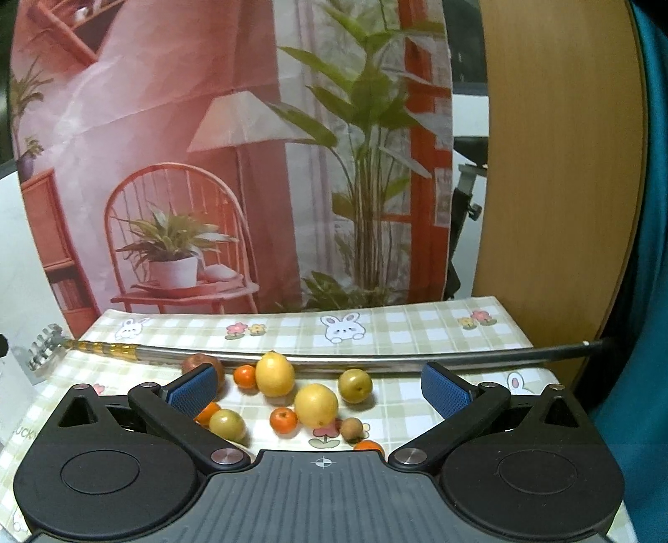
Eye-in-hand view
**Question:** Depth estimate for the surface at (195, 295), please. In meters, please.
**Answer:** ~0.825 m

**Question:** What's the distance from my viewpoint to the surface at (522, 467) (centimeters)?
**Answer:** ~4.6 cm

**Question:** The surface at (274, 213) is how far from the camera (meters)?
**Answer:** ~0.726 m

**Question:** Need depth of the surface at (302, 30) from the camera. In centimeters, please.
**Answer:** ~50.5 cm

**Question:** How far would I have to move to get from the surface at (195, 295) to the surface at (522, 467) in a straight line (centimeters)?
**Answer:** ~87.5 cm

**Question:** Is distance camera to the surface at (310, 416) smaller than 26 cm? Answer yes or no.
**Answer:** No

